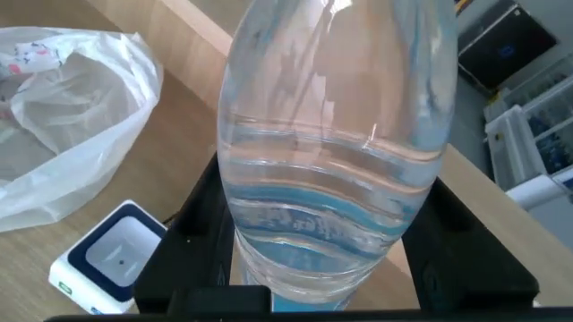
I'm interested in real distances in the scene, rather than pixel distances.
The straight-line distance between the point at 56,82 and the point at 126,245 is 0.286 metres.
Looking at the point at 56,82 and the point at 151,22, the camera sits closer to the point at 56,82.
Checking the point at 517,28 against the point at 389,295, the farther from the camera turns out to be the point at 517,28.
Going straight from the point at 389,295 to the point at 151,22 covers 0.712 metres.
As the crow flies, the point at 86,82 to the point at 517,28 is 4.421 metres.
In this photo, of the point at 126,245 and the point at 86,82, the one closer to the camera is the point at 126,245.
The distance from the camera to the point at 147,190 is 0.459 metres.
